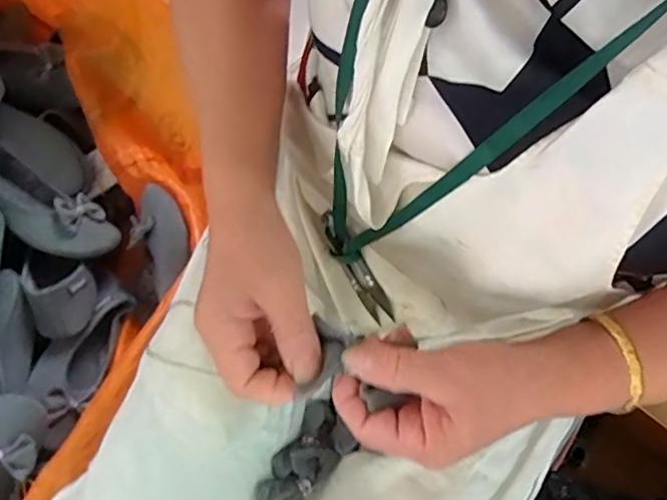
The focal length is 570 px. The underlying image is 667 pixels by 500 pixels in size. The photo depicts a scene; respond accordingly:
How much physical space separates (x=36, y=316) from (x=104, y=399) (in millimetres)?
152

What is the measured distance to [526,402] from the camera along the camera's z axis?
0.989 ft

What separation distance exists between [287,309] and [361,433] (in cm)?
8.1

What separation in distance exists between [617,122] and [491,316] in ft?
0.558

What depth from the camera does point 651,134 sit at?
203 millimetres

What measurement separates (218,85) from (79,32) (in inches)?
24.88

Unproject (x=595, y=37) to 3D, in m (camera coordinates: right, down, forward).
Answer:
(0.095, -0.076, 0.204)

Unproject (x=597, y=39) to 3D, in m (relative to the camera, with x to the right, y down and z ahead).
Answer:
(0.096, -0.076, 0.204)

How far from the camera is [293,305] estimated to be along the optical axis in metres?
0.326

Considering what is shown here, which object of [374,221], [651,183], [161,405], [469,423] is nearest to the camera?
[651,183]

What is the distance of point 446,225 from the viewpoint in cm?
31.9

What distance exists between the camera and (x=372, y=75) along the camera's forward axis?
0.256m

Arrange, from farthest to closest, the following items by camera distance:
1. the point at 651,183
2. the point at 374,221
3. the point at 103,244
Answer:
the point at 103,244, the point at 374,221, the point at 651,183

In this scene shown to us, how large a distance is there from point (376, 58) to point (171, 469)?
0.329 meters

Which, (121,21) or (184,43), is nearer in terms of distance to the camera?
(184,43)

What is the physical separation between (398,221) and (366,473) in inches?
8.50

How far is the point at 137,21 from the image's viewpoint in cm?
86.9

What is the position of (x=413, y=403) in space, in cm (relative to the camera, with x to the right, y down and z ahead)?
(4.6, 8.7, 31.7)

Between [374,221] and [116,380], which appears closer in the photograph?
[374,221]

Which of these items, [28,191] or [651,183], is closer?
[651,183]

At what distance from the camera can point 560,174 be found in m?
0.241

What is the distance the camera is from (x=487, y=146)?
258 mm

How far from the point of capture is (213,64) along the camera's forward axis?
0.362 m
